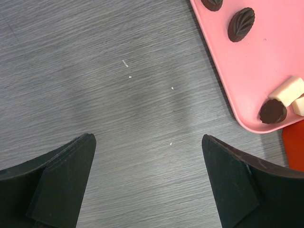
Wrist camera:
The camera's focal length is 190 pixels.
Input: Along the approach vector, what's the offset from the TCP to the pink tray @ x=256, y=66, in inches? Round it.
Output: 4 inches
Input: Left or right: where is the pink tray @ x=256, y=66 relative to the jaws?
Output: right
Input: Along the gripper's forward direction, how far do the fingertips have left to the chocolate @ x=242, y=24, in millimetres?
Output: 126 millimetres
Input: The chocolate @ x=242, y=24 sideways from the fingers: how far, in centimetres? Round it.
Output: right: 10 centimetres
